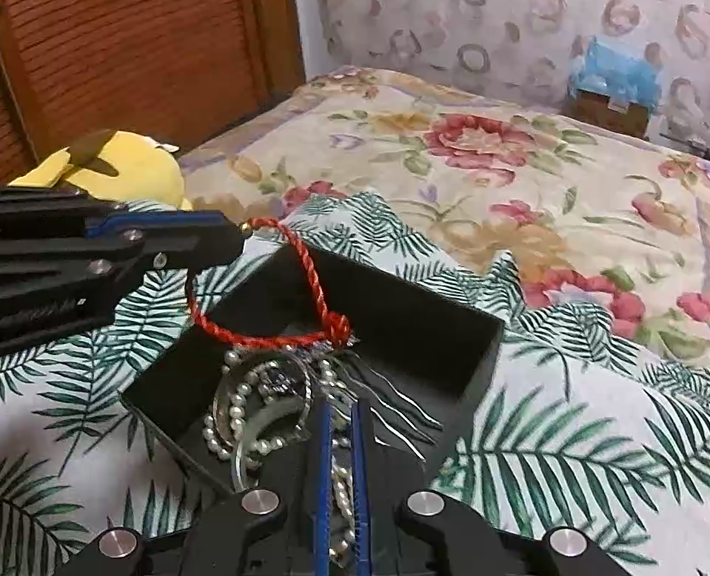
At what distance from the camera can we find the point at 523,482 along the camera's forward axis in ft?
0.643

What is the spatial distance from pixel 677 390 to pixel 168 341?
60.3 centimetres

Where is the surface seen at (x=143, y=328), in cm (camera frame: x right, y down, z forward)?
(-14.6, 2.8, 29.2)

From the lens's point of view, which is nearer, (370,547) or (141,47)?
(370,547)

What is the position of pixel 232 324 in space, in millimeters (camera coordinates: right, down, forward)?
(-65, 19, 234)

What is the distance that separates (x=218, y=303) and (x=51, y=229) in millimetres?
93

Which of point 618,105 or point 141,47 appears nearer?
point 141,47

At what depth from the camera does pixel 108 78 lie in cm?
81.6

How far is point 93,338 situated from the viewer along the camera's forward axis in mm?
289

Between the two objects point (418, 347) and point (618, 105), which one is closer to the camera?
point (418, 347)

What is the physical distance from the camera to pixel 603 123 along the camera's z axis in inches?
56.42

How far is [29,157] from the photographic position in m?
0.746

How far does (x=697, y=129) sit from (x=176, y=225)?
6.702 feet

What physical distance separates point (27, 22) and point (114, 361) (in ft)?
2.598

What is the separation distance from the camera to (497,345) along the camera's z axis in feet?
0.634

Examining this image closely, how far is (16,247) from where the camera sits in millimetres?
108

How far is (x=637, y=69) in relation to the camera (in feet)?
4.604

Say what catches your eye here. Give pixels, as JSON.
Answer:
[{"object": "pale chain", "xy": [343, 497]}]
